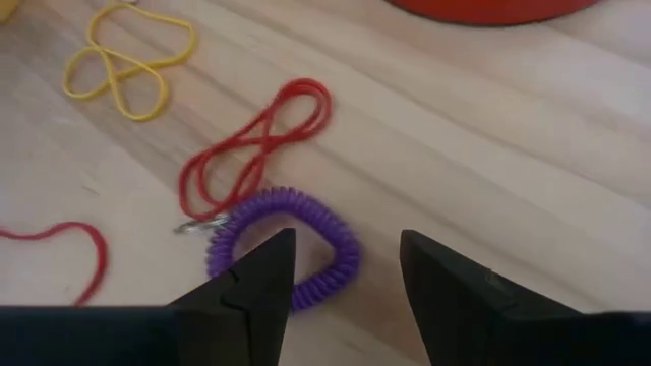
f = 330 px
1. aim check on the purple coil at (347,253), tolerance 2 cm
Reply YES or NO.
YES
